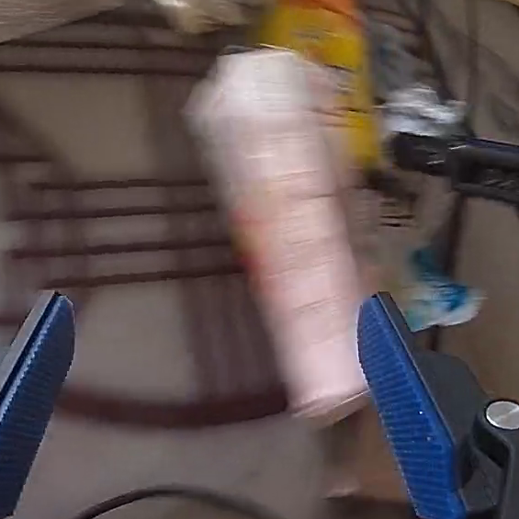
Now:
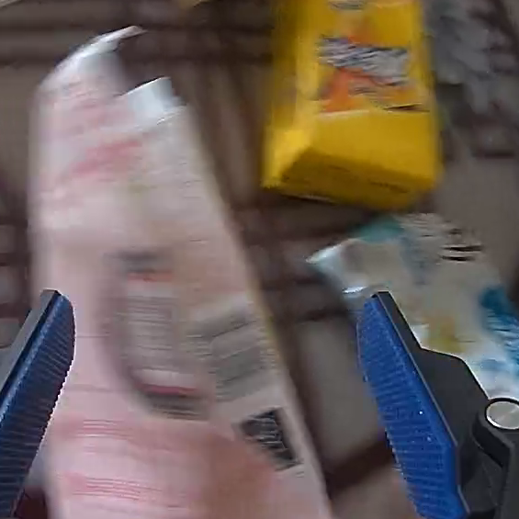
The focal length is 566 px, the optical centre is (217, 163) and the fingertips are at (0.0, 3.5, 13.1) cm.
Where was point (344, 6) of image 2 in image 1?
[305, 38]
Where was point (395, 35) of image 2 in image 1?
[344, 60]
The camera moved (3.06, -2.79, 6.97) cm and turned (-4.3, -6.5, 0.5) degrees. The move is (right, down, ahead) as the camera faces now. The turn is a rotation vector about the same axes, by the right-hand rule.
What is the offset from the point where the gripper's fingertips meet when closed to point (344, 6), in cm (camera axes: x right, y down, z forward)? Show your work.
Match in image 1: (305, 38)
Lens distortion: small
Without the rotation = (305, 38) rotated by (4.3, 6.5, -0.5) degrees = (373, -12)
Parallax in x = 373 - 344 = 29 px
Pixels from centre = 373 - 217 = 156 px
Depth = (focal length · move right - pixels from centre · move ahead) / parallax = (566 · 3.06 - 156 · 6.97) / 29 = (1731.96 - 1087.32) / 29 = 644.64 / 29 = 22.2 cm
Right of the camera ≈ 5.2 cm
Down from the camera ≈ -6.4 cm
From the fingertips = (right, down, depth) - fingertips = (5.2, -6.4, 22.2) - (0.0, 3.5, 13.1) = (5.2, -9.9, 9.1) cm
Between the fingers? no
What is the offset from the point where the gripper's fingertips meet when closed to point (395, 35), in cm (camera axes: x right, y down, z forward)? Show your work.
Match in image 1: (344, 60)
Lens distortion: too large to triangulate
Depth ≈ 22.1 cm
Right of the camera ≈ 7.3 cm
Down from the camera ≈ -5.3 cm
From the fingertips = (right, down, depth) - fingertips = (7.3, -5.3, 22.1) - (0.0, 3.5, 13.1) = (7.3, -8.8, 9.0) cm
Between the fingers? no
